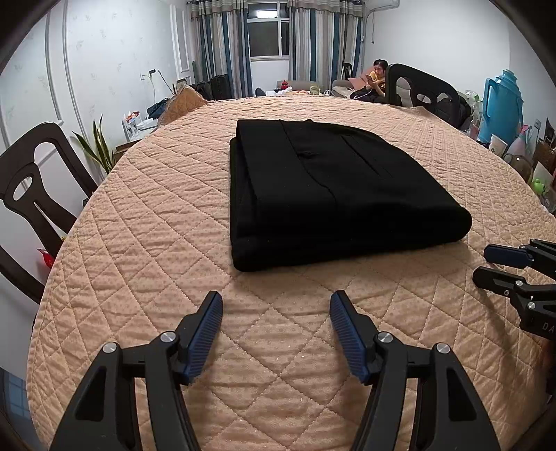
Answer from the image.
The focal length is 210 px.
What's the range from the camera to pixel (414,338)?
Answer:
About 92 mm
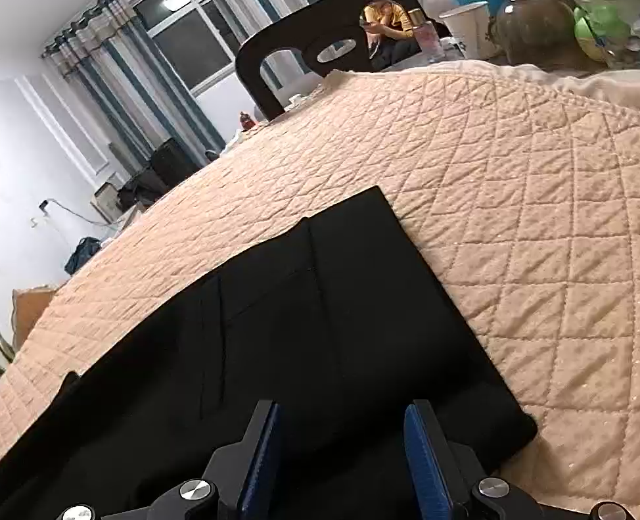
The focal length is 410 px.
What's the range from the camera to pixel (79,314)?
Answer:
About 499 mm
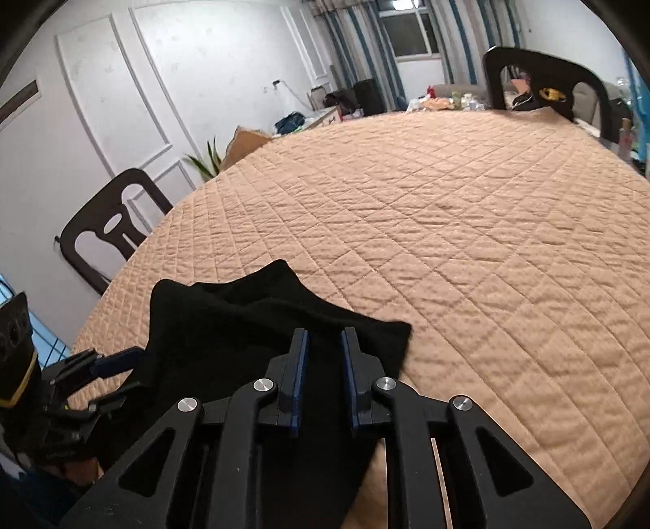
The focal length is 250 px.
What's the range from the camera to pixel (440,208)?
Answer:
About 187 mm
